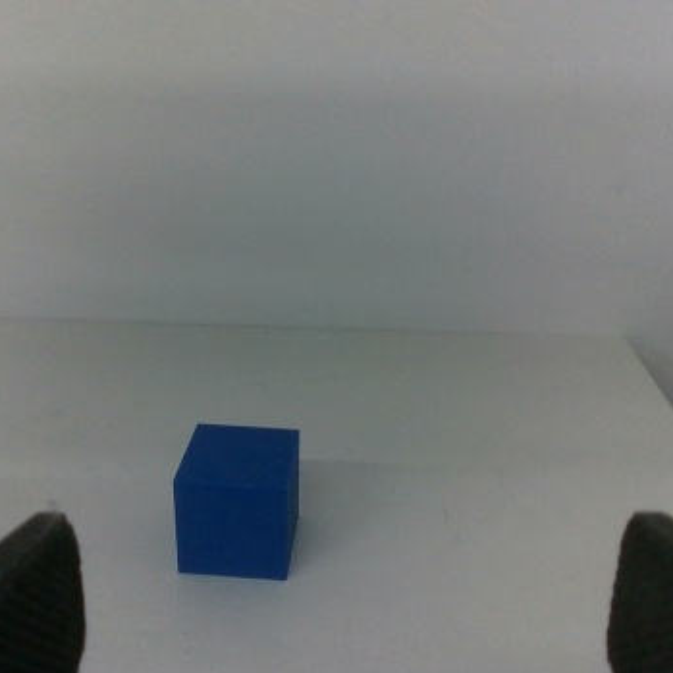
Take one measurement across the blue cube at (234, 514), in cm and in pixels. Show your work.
True size ≈ 6.8 cm
Opposite edges: (231, 575), (240, 427)
Size in the image = √((240 - 231)² + (575 - 427)²) = 148 px
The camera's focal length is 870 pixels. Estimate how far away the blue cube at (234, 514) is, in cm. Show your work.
Depth = focal length × true size / size in the image = 870 × 6.8 / 148 = 40.0 cm
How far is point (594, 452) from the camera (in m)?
0.505
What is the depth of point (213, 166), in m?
0.615
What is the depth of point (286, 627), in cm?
37.0
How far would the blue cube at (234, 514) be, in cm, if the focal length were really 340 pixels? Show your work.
Depth = focal length × true size / size in the image = 340 × 6.8 / 148 = 15.6 cm
